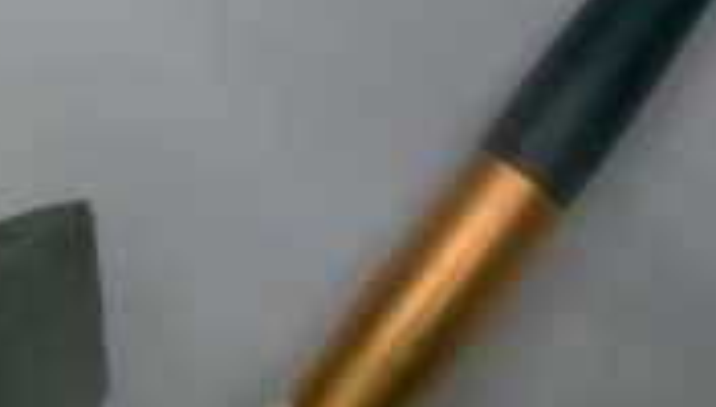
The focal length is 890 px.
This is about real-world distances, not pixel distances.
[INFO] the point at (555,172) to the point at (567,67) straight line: 1.6 cm
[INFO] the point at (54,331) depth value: 8.6 cm
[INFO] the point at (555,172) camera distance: 12.7 cm
